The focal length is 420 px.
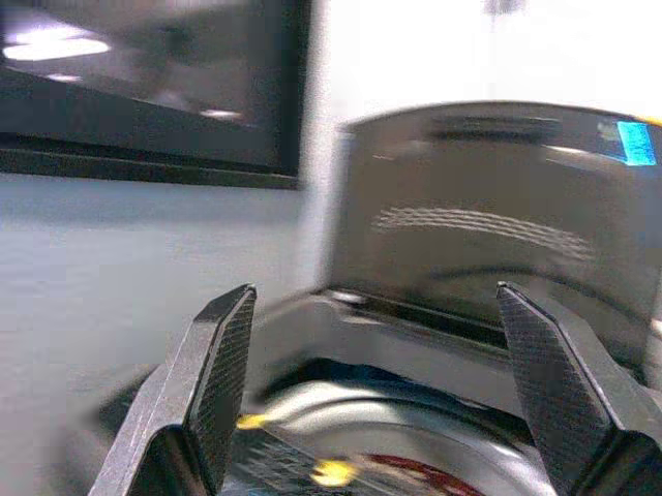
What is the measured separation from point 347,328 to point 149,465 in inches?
20.80

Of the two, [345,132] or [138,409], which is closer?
[138,409]

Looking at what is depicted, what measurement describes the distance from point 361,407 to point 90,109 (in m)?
0.511

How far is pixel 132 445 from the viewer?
65mm

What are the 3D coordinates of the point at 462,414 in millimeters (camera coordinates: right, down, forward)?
(171, 223, 542)

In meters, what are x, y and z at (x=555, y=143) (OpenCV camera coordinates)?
(0.263, -0.118, 0.488)

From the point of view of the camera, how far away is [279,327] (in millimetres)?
540

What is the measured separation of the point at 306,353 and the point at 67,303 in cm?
29.7

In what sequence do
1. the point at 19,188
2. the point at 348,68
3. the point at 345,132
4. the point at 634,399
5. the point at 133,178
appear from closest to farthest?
the point at 634,399, the point at 19,188, the point at 133,178, the point at 345,132, the point at 348,68

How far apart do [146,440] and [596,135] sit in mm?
542

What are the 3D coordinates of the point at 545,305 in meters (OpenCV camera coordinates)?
(0.047, 0.014, 0.092)

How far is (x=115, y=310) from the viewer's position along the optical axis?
52.0cm

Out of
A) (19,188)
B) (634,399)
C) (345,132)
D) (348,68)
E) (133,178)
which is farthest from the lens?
(348,68)

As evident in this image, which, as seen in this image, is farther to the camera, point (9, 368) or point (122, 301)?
point (122, 301)

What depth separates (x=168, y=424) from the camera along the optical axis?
0.068 m

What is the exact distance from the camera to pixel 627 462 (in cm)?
6.7

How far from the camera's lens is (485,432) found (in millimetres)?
526

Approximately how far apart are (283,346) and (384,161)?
29.1cm

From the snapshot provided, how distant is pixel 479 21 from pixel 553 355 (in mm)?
732

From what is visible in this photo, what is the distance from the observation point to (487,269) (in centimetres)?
54.1

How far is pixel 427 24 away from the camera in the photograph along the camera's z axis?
2.371ft

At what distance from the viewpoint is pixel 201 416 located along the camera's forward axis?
0.237ft

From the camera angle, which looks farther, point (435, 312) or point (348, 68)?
point (348, 68)
